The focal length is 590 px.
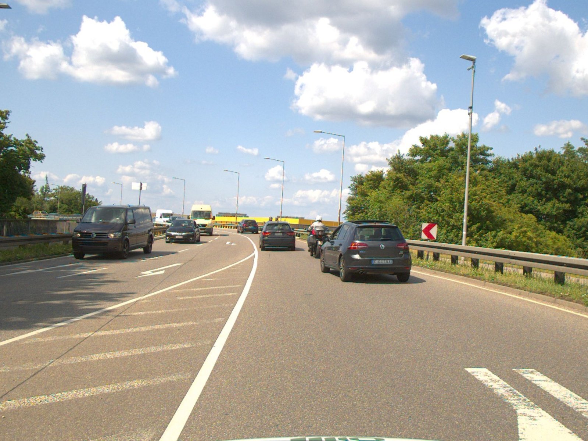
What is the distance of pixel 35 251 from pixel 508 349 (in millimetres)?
18945

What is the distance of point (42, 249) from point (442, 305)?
676 inches

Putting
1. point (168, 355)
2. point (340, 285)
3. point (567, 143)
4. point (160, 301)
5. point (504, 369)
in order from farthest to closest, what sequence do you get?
point (567, 143), point (340, 285), point (160, 301), point (168, 355), point (504, 369)

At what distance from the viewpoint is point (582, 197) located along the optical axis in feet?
144

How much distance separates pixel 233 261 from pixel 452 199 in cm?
1877

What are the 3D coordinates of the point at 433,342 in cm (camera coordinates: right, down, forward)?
(176, 147, 747)

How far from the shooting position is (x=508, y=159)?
156 feet

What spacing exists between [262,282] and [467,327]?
670 centimetres

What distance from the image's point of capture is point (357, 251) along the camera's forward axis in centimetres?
1399

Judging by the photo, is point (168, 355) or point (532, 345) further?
point (532, 345)

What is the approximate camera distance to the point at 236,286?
13.5 metres

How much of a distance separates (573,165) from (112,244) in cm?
3625

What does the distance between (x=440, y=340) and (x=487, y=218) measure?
1169 inches

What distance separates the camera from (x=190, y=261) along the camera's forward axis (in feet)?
70.2

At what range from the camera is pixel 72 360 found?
21.2 feet

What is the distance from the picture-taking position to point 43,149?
2809 cm

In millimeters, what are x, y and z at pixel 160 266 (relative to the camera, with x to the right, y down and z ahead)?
(-4286, 1404, 19142)

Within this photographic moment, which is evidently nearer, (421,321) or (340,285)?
(421,321)

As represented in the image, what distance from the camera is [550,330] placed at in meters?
8.49

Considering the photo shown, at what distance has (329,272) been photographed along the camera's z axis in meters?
16.9

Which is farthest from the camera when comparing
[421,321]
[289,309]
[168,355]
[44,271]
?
[44,271]

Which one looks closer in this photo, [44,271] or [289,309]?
[289,309]

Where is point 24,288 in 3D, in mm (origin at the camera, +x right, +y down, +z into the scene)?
(-5822, 1408, 12971)
